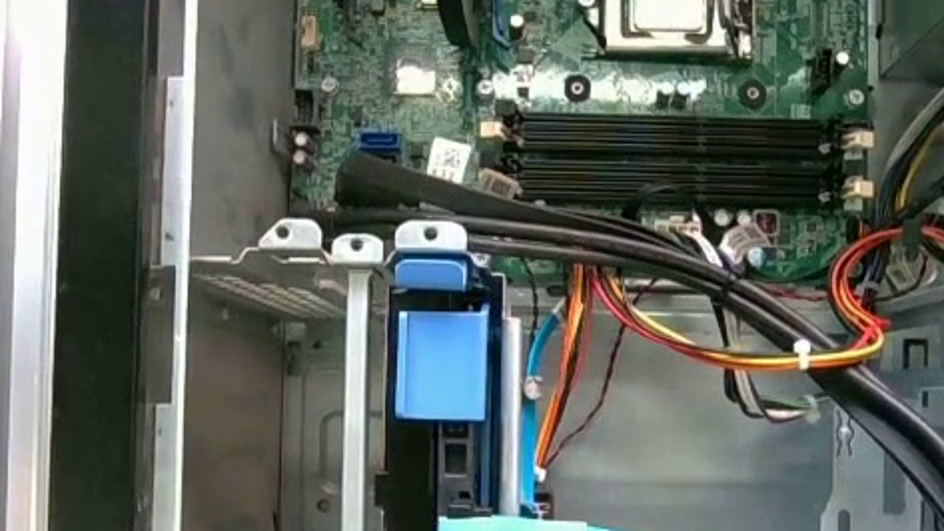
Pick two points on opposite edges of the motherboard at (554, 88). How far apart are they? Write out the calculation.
Real size ≈ 24.5 cm
Edges: (296, 88), (867, 88)
Size in the image = 867 − 296 = 571 px
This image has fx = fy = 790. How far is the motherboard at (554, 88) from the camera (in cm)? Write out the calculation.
Depth = focal length × real size / size in the image = 790 × 24.5 / 571 = 33.9 cm
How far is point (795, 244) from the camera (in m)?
0.338
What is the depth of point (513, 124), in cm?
32.4
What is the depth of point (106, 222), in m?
0.176
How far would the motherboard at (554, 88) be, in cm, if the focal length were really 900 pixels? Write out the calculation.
Depth = focal length × real size / size in the image = 900 × 24.5 / 571 = 38.6 cm
